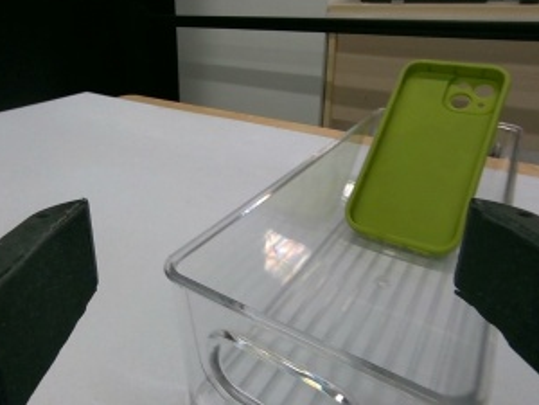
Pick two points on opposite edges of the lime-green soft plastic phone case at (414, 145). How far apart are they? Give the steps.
True size ≈ 7.4 cm
Endpoints: (376, 133), (482, 168)
Size in the image = √((482 - 376)² + (168 - 133)²) = 112 px
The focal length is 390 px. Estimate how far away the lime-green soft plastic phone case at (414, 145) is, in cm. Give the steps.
Distance = focal length · true size / size in the image = 390 · 7.4 / 112 = 25.8 cm
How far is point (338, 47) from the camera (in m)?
1.452
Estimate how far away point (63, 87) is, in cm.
151.3
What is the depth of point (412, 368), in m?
0.177
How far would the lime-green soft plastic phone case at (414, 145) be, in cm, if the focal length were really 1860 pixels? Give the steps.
Distance = focal length · true size / size in the image = 1860 · 7.4 / 112 = 122.9 cm
